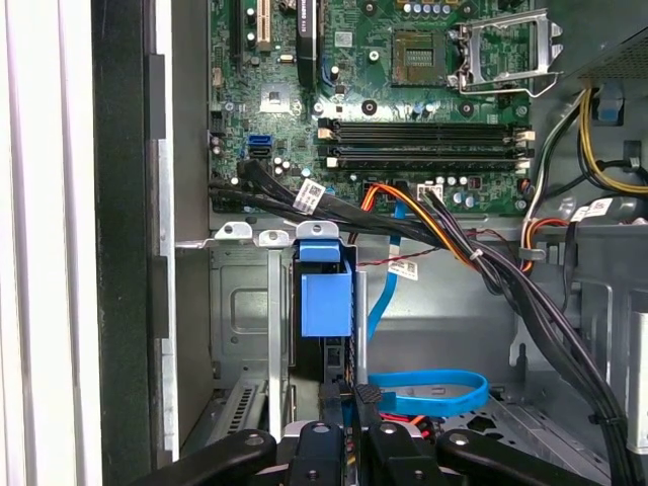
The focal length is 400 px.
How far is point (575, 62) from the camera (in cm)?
26.8
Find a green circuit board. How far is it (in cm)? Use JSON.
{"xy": [259, 98], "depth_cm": 30.2}
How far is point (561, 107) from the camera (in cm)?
31.9
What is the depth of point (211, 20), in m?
0.300
